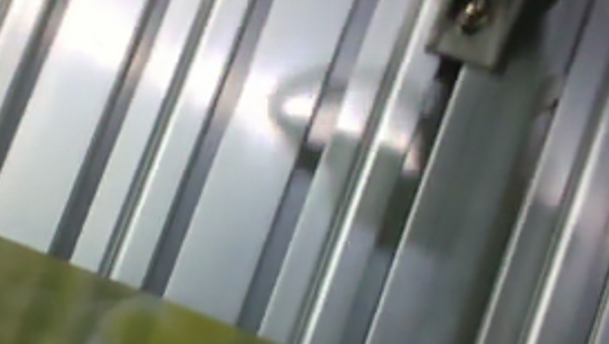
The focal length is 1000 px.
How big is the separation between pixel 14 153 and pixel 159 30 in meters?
0.078

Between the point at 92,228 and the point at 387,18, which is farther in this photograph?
the point at 387,18

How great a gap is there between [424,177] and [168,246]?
0.105 m

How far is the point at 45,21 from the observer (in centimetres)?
41.2

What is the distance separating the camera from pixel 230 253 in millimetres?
396

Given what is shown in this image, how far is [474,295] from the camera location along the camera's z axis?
0.400m

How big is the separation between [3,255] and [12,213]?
0.018 m

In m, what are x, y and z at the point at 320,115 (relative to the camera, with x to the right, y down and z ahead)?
(0.006, -0.023, 0.415)

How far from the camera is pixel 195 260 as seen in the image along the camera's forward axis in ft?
1.295

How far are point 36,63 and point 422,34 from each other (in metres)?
0.157

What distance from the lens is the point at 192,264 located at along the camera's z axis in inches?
15.52

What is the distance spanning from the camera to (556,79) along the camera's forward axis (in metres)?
0.421

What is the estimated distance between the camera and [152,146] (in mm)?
403

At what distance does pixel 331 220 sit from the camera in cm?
40.2

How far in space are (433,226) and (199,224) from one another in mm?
92

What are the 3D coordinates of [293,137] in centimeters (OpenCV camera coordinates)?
(-0.5, -1.4, 40.8)

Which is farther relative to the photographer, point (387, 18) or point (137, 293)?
point (387, 18)

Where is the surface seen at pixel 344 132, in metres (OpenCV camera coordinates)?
(0.016, -0.015, 0.410)

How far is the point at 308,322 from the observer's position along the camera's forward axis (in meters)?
0.393
